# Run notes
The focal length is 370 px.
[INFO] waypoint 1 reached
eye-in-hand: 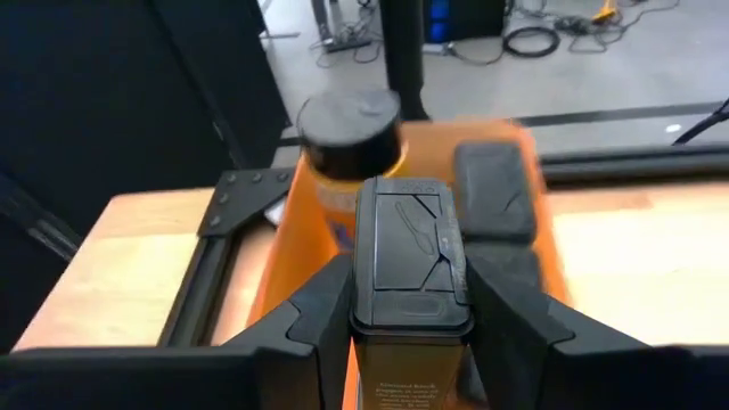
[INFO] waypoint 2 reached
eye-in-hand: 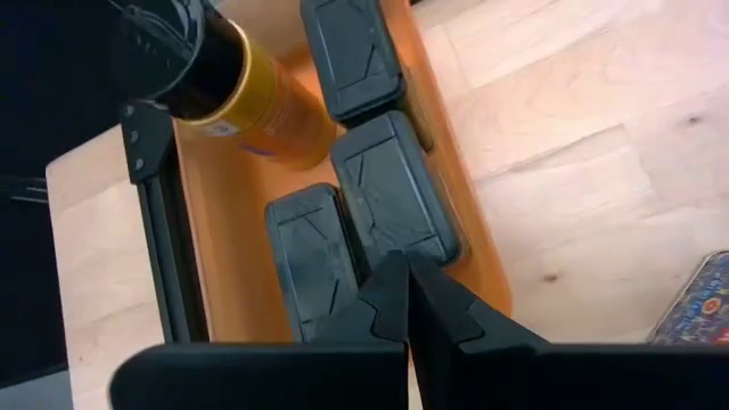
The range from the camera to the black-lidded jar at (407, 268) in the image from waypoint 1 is 9.4 centimeters.
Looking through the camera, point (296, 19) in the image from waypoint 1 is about 259.7 centimeters away.
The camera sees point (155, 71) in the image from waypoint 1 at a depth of 89.1 centimeters.
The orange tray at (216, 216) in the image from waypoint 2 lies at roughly 18.5 centimeters from the camera.
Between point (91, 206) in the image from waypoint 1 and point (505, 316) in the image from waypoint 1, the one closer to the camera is point (505, 316) in the image from waypoint 1.
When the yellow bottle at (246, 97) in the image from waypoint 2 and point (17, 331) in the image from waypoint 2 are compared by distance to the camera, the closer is the yellow bottle at (246, 97) in the image from waypoint 2.
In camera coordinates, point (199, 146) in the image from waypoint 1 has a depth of 107.5 centimeters.
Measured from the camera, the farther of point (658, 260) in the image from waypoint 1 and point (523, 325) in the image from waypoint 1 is point (658, 260) in the image from waypoint 1.
